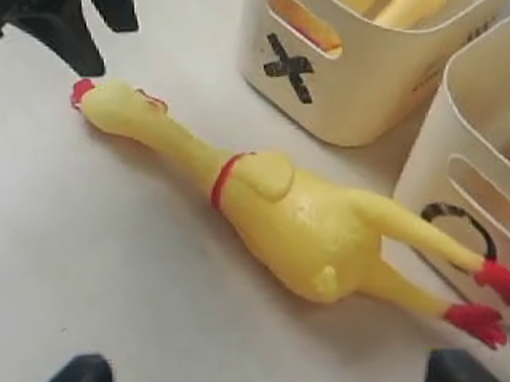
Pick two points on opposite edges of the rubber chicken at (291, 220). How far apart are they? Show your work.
Real span ≈ 7.2 cm
Opposite edges: (270, 269), (312, 174)
Apparent span = √((312 − 270)² + (269 − 174)²) = 104 px
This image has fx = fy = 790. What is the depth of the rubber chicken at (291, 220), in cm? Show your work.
Distance = focal length × real span / apparent span = 790 × 7.2 / 104 = 54.7 cm
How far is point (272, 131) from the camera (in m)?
0.672
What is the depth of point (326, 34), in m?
0.611
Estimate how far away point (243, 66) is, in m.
0.679
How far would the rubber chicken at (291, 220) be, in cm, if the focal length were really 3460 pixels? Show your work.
Distance = focal length × real span / apparent span = 3460 × 7.2 / 104 = 239.5 cm
